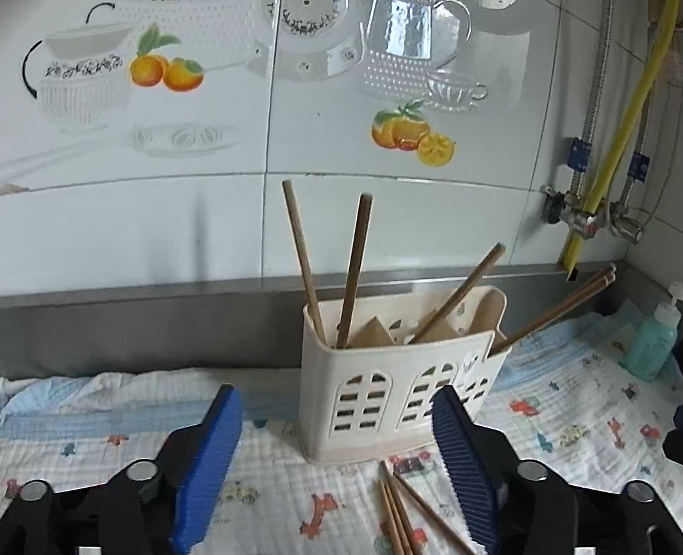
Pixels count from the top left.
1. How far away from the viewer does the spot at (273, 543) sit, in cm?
It's roughly 25.2 cm from the lens.
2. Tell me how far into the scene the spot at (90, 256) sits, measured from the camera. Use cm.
Around 32.6 cm.
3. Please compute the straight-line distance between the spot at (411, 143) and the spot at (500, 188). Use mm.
approx 140 mm
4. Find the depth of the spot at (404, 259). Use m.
It's 0.447 m away.
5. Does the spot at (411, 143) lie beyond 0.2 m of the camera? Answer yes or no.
Yes
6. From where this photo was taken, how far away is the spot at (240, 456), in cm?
32.5 cm or so.
